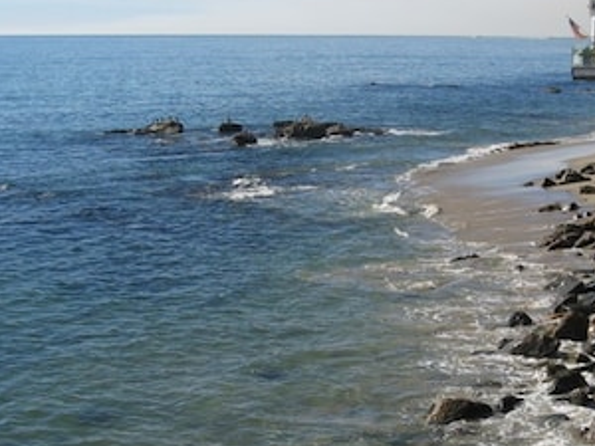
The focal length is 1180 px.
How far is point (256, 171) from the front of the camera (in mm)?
51831

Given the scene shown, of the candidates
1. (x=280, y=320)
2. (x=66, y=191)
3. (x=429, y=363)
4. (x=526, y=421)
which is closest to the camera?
(x=526, y=421)

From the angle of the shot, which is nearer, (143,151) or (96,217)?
(96,217)

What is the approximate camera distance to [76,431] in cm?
1863

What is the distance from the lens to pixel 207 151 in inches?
2407

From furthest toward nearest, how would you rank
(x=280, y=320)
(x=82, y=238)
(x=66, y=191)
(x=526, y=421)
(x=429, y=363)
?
(x=66, y=191)
(x=82, y=238)
(x=280, y=320)
(x=429, y=363)
(x=526, y=421)

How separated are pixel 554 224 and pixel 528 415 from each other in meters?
16.5

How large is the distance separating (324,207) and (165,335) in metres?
17.0

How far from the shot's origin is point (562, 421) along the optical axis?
1709cm

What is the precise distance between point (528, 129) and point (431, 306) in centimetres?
4839

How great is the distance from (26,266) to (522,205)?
1560cm

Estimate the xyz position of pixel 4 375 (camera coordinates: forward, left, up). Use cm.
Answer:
(2204, 532, -278)

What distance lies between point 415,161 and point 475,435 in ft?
125

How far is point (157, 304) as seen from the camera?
26998mm

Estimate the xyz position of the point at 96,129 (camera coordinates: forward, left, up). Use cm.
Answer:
(7660, 1286, 598)

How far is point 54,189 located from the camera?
158ft

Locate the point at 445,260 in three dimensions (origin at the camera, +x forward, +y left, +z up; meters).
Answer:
(29.54, -3.70, -0.94)

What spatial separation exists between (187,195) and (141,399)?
2538cm

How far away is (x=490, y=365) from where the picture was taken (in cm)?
2026

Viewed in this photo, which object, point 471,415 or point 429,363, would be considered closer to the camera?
point 471,415

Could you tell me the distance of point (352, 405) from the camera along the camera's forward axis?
61.6 feet

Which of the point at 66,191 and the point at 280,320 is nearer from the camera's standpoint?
the point at 280,320

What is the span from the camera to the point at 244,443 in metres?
17.5
